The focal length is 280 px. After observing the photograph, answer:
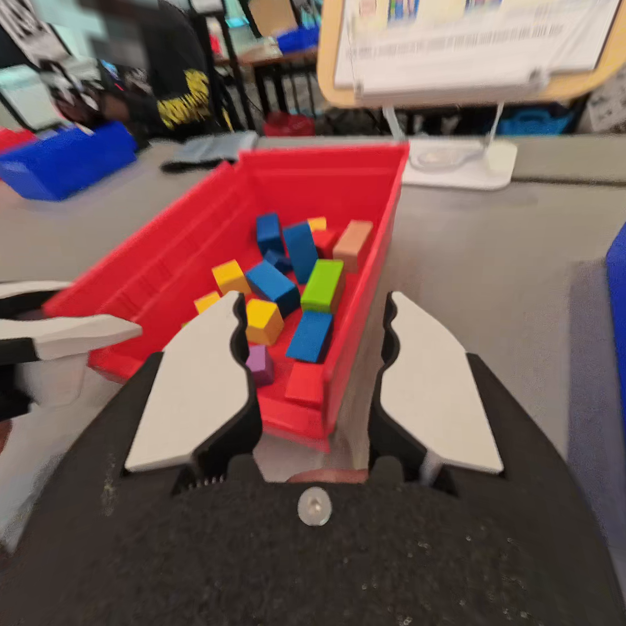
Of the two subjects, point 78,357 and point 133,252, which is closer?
point 78,357

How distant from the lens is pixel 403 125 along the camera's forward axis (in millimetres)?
2500

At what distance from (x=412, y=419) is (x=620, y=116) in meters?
2.53

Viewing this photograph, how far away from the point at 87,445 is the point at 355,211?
346mm

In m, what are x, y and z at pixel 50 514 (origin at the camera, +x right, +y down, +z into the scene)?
(-0.048, 0.037, 0.052)

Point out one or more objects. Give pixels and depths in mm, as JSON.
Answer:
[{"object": "white stand", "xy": [460, 165], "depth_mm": 447}]

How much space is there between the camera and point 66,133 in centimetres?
86.0

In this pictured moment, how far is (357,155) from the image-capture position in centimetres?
30.7

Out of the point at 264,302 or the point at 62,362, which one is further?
the point at 264,302

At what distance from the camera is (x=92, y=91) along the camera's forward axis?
887mm

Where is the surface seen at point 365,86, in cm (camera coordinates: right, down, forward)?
(6.7, -28.8, 35.4)

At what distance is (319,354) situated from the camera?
235mm

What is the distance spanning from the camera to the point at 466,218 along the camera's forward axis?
0.36 m

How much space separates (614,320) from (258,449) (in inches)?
12.04

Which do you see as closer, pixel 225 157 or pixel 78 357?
pixel 78 357

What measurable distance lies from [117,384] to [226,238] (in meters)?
0.19

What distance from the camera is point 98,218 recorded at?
1.788 feet

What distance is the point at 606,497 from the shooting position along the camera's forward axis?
0.16 meters
